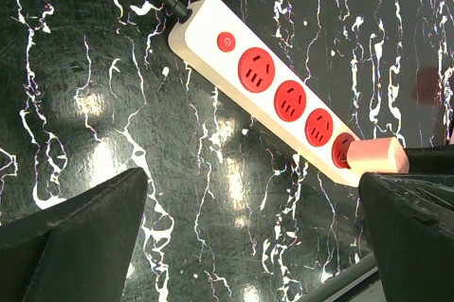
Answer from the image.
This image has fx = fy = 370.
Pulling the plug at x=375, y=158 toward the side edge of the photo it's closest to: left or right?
Right

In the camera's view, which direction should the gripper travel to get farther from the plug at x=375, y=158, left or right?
Left

